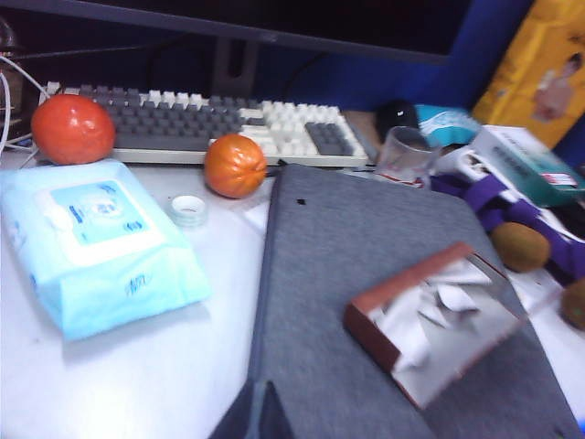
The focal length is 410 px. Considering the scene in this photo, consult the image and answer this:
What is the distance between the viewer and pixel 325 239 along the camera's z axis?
45.7 cm

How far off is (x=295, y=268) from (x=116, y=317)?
6.56 inches

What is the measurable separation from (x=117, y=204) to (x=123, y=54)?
1.034 feet

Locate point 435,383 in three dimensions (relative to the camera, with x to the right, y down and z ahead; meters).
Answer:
(0.111, 0.134, 0.342)

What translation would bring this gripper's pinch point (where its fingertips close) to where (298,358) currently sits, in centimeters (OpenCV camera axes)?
(0.8, 7.3, 24.0)

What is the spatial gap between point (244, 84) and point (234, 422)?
63.3 cm

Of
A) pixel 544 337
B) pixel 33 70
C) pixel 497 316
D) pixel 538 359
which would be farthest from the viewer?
pixel 33 70

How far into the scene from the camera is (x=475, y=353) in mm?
375

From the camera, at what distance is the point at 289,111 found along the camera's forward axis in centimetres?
66.8

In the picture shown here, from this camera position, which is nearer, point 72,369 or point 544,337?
point 72,369

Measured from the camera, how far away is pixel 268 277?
1.300 ft

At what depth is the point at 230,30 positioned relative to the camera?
0.500 metres

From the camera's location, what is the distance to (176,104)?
59.0 centimetres

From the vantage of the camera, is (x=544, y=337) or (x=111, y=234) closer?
(x=111, y=234)

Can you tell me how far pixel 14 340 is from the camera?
1.032 feet

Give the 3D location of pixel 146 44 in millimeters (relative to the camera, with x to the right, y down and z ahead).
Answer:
(-222, -255, 603)

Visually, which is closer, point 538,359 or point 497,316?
point 538,359

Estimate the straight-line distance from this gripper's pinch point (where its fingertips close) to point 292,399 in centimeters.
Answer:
23.0

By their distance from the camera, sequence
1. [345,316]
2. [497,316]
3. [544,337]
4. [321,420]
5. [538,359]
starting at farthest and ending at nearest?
[544,337], [497,316], [538,359], [345,316], [321,420]

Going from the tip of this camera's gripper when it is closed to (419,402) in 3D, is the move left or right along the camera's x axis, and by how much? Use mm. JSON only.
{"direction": "right", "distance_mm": 102}

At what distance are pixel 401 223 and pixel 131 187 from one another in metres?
0.310

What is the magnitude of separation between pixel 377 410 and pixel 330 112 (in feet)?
1.665

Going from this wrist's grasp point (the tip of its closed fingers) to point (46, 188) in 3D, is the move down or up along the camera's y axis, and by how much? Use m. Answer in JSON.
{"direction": "up", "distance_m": 0.068}

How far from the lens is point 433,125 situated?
743mm

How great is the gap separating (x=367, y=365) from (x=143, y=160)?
0.361 meters

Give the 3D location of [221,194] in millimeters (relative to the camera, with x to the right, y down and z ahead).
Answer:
(-98, -33, 516)

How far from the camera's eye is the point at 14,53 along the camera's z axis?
466mm
